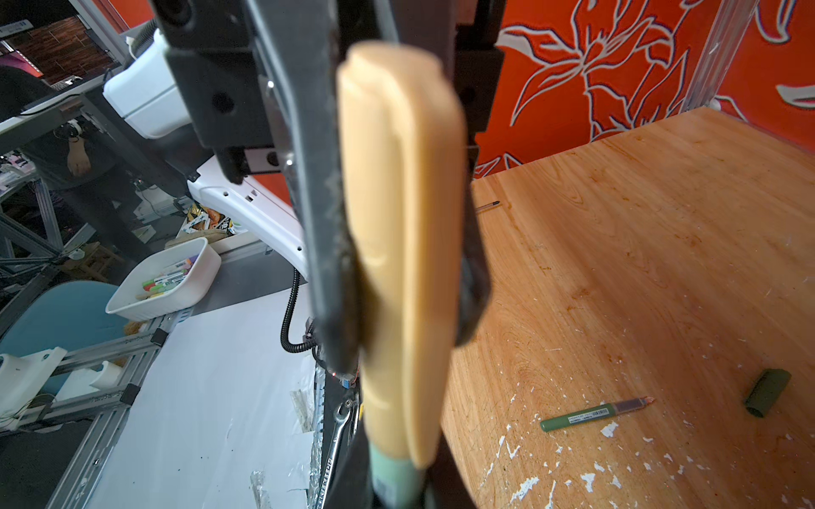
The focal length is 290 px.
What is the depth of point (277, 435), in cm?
41.6
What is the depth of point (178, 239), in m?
0.74
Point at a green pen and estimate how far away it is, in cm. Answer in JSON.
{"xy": [607, 410], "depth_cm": 31.8}
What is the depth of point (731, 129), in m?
0.54
